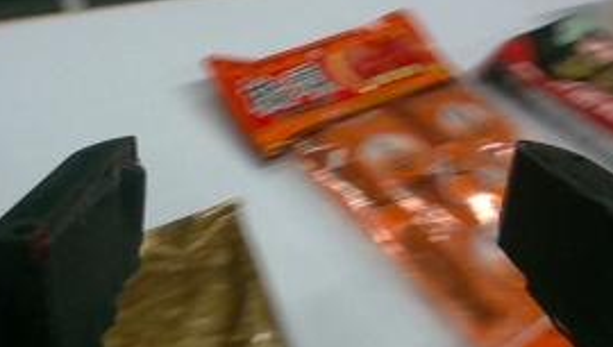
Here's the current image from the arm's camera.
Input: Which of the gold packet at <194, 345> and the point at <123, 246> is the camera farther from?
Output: The gold packet at <194, 345> sits farther back.
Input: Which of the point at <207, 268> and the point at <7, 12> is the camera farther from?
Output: The point at <7, 12> sits farther back.
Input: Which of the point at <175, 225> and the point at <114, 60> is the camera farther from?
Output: The point at <114, 60> sits farther back.
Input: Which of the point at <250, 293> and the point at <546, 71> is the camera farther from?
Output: The point at <546, 71> sits farther back.
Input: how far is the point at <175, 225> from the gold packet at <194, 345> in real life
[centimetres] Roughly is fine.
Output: That's roughly 6 centimetres.
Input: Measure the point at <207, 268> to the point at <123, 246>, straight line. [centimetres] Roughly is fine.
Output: About 13 centimetres, straight-line.
